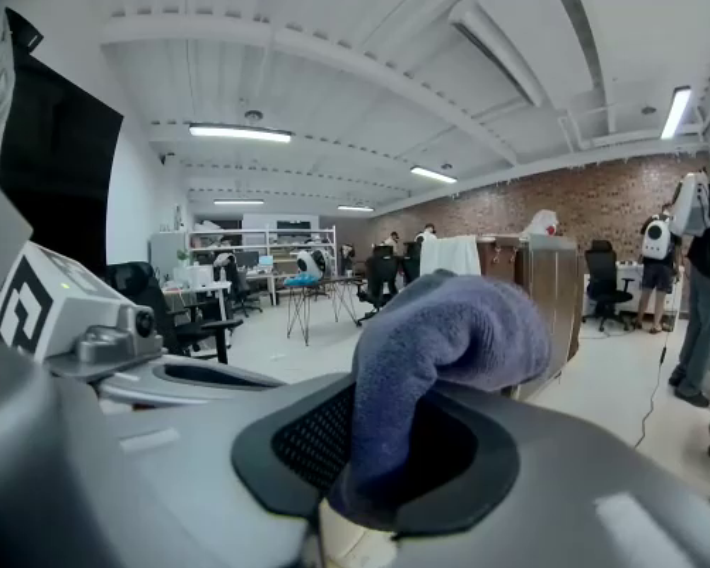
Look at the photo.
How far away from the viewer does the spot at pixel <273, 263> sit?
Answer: ~502.3 cm
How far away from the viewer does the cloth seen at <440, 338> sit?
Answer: ~7.5 cm
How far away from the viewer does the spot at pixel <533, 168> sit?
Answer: ~268.3 cm
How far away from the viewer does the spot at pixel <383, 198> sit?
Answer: ~498.6 cm
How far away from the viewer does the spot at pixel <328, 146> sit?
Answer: ~304.6 cm
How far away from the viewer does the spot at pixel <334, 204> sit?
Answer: ~534.5 cm
